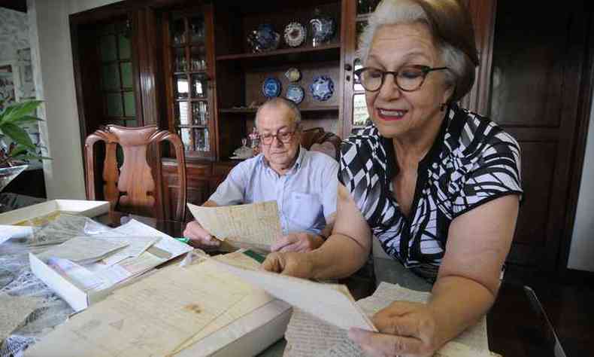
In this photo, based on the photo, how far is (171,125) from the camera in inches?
112

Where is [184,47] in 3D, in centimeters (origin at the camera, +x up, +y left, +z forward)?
(108, 93, 270)

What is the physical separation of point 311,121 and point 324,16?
2.59ft

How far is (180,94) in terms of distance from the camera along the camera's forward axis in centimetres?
280

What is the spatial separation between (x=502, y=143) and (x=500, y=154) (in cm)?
3

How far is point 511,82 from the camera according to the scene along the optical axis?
239cm

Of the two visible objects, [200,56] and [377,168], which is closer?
[377,168]

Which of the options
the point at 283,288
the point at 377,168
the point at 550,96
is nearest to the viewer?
the point at 283,288

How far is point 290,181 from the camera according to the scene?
1.43 meters

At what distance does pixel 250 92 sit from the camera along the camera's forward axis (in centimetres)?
288

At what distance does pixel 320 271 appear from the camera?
0.71 meters

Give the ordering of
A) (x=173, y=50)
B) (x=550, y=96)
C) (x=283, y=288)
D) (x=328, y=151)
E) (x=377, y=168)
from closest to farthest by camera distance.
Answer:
1. (x=283, y=288)
2. (x=377, y=168)
3. (x=328, y=151)
4. (x=550, y=96)
5. (x=173, y=50)

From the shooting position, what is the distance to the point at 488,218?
593 mm

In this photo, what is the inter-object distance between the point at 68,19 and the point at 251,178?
2.87 meters

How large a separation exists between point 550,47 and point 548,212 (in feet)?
3.82

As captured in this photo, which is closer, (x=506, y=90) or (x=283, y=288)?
(x=283, y=288)

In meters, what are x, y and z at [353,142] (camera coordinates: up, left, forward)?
(0.10, -0.16, 0.92)

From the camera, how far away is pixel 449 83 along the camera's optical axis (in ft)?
2.23

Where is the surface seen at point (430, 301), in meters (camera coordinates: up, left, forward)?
(-0.20, -0.21, 0.52)

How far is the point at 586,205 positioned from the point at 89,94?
419cm

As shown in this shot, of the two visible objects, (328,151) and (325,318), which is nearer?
(325,318)

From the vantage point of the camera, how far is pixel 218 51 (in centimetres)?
256

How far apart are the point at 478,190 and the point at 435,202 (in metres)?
0.13
